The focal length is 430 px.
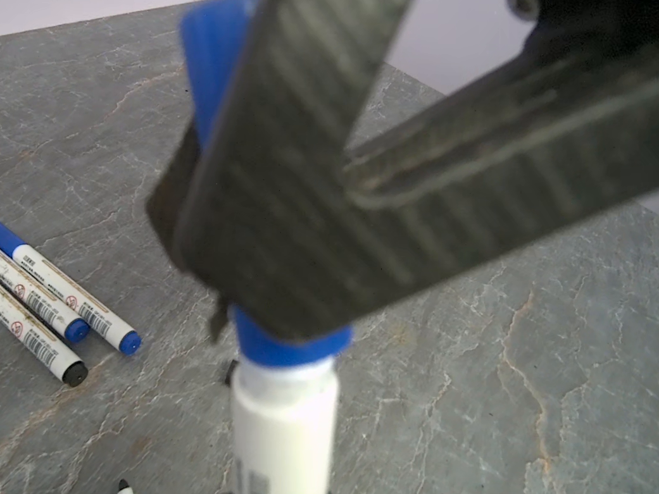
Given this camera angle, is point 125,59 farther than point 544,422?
Yes

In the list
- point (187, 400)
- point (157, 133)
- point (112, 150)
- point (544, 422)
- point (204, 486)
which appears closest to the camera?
point (204, 486)

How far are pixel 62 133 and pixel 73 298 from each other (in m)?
0.19

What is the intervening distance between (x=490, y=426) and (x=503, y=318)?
3.52 inches

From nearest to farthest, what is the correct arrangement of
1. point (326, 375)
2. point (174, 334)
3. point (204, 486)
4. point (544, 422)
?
point (326, 375) < point (204, 486) < point (174, 334) < point (544, 422)

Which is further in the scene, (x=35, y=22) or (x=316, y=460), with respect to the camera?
(x=35, y=22)

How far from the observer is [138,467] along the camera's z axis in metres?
0.20

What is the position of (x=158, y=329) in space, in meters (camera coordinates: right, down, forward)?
(-0.107, 0.048, 0.253)

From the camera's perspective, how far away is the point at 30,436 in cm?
19.1

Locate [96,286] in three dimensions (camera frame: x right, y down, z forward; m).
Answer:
(-0.154, 0.024, 0.261)

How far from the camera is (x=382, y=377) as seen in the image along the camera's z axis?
27.4cm

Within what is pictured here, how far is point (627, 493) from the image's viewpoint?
0.27 metres

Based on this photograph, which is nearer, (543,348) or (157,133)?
(543,348)

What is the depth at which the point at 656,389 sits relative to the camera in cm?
33.0

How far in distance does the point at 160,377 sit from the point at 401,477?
0.14 m

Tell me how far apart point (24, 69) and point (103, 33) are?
11.7cm

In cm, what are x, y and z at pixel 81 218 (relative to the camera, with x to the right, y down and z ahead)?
(-18.4, -2.0, 29.5)

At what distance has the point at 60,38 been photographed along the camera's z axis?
1.513 feet

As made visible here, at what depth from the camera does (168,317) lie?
0.854 ft

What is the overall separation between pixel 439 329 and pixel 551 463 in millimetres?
96

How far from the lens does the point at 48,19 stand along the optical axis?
18.62 inches

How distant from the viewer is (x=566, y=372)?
318mm

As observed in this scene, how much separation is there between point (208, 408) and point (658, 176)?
22.9 cm
